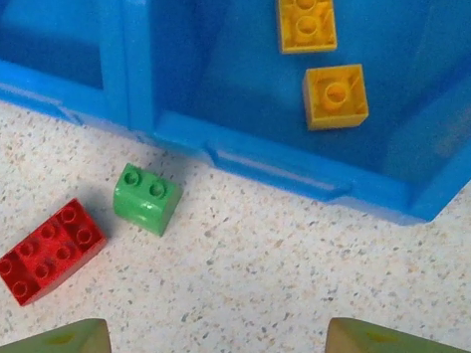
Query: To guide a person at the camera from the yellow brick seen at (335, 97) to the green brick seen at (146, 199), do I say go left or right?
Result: left
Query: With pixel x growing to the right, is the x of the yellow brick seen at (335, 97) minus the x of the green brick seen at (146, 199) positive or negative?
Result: positive
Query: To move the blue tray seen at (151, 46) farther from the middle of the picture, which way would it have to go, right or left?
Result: left
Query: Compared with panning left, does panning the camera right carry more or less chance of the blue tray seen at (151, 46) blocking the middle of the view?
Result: less
